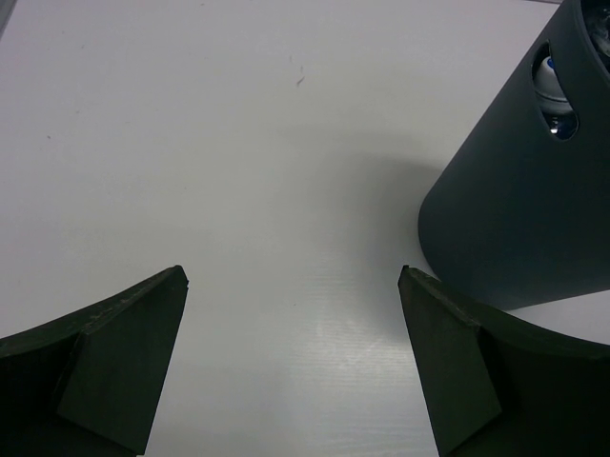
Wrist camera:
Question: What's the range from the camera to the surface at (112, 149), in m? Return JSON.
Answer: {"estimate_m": 0.386}

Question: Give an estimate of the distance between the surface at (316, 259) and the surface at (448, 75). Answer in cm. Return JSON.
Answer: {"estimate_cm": 31.3}

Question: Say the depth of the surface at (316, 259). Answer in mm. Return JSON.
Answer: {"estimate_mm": 362}

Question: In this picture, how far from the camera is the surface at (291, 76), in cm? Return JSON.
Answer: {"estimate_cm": 45.4}

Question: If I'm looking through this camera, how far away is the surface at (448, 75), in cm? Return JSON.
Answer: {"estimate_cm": 48.4}

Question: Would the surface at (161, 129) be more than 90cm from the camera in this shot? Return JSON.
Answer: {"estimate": false}

